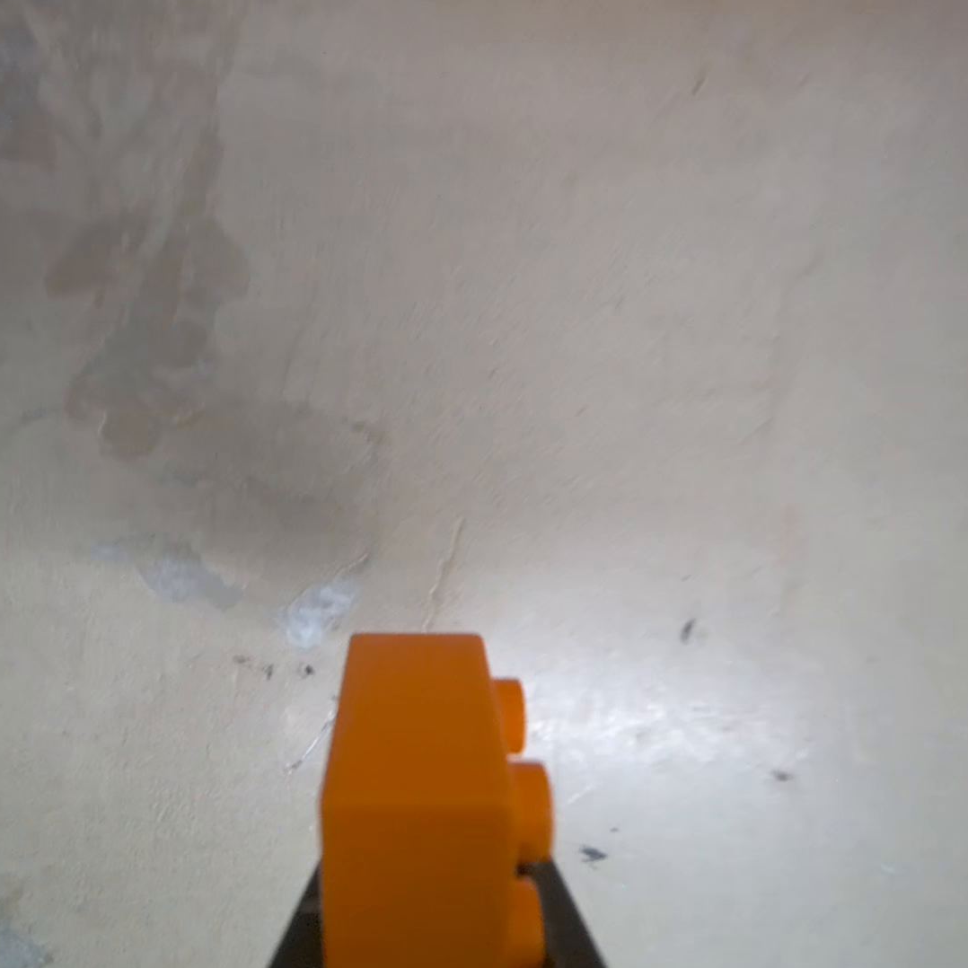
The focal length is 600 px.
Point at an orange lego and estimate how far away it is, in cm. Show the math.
Location: (437, 814)
Edge pixels: (322, 849), (550, 849)
Size in pixels = 550 - 322 = 228 px
True size ~ 2.5 cm
Distance from the camera = focal length * true size / size in pixels = 600 * 2.5 / 228 = 6.6 cm
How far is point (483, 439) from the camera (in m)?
0.148
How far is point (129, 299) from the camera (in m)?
0.144
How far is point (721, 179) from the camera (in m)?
0.138
